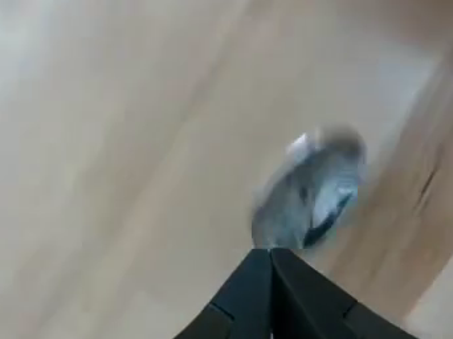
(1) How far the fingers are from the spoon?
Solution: 2.2 inches
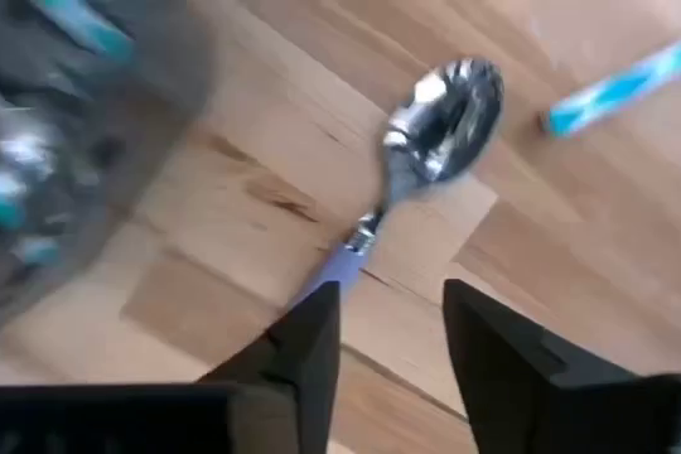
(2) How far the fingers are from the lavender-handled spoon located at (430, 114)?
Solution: 3.2 inches
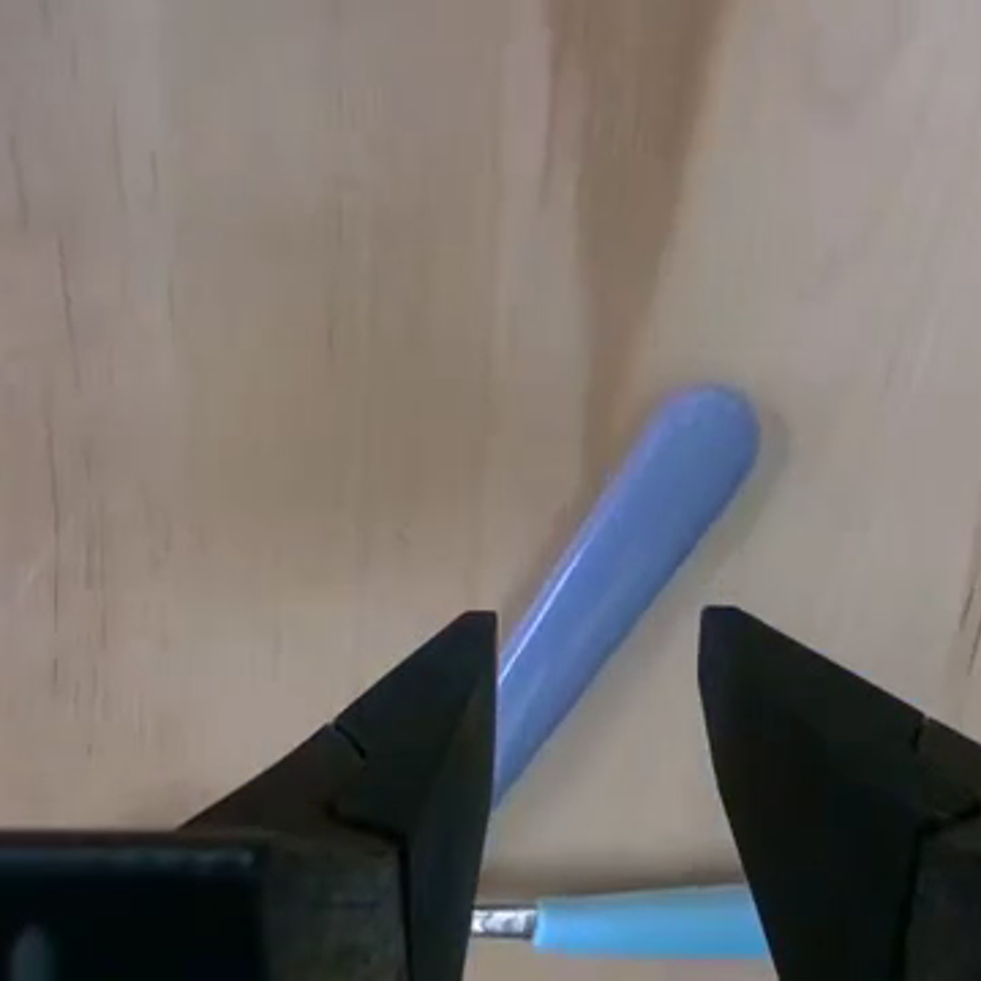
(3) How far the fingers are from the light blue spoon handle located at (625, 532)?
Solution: 1.3 inches
